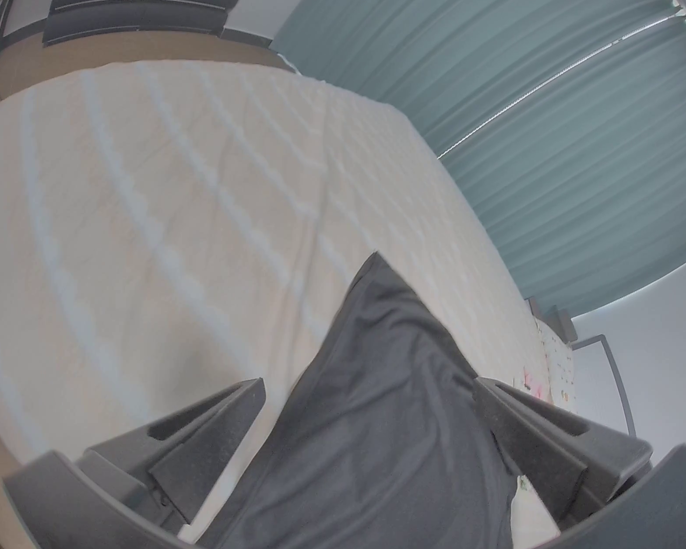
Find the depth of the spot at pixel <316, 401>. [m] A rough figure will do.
about 0.17 meters

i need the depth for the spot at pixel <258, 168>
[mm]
about 246 millimeters

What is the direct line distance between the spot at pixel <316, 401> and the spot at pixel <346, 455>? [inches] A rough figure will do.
about 2 inches

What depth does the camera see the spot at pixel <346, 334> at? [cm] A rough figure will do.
about 22 centimeters

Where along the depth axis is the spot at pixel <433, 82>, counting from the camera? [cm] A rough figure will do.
about 107 centimeters

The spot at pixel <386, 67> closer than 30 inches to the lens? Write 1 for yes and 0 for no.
0

